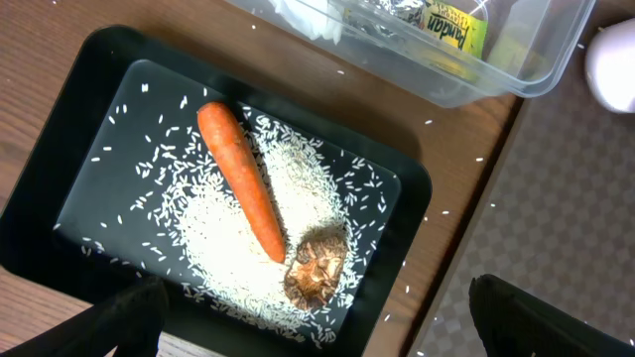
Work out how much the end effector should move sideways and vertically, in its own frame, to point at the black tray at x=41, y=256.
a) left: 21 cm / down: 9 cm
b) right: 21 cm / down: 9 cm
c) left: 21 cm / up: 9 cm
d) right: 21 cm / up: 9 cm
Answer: a) left: 21 cm / down: 9 cm
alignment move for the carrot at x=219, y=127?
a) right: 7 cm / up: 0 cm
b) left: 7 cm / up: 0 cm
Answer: b) left: 7 cm / up: 0 cm
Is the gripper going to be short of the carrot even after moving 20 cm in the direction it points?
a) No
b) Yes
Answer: a) No
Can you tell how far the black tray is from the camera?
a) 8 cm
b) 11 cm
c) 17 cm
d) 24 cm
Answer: d) 24 cm
